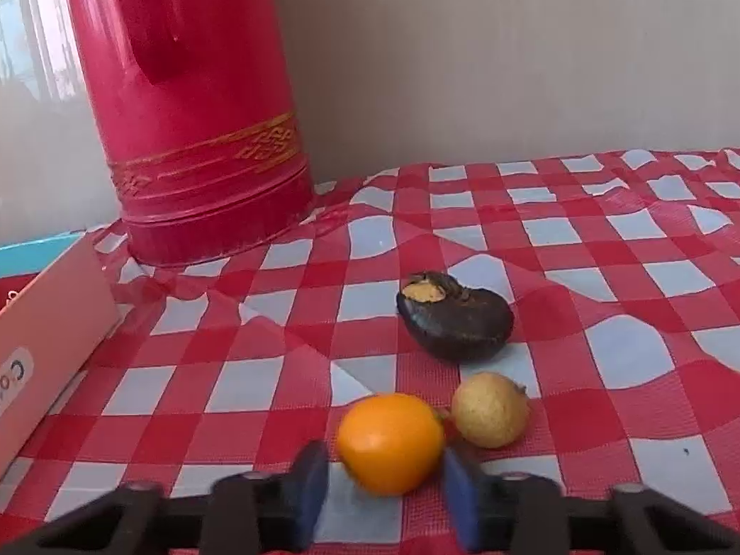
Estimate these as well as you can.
If x runs from the photo's left edge rightward, is the dark fruit at pixel (456, 326)'s x minus the thermos at pixel (187, 60)'s x negative?
Answer:
No.
Would light from a torch held at the small yellow fruit at pixel (490, 411) have to travel left or right across the picture to reach the thermos at pixel (187, 60)?
Answer:
Left.
On a centred gripper, which side is a bumper pad against the small yellow fruit at pixel (490, 411) least needed, right or left?
Answer:
Left.
A graduated filter darkens the photo progressively toward its bottom edge. Which of the dark fruit at pixel (456, 326) or the thermos at pixel (187, 60) gets darkened more?
Answer:
The dark fruit.
